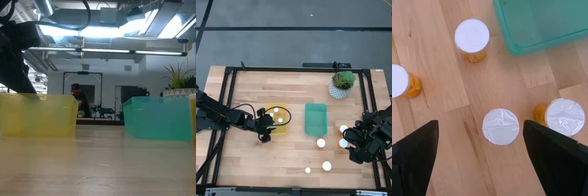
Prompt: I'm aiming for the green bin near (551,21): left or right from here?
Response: right

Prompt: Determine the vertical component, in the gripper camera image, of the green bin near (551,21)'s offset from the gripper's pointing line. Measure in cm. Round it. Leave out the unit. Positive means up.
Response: +7

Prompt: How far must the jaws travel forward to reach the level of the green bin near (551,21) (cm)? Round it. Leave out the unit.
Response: 21

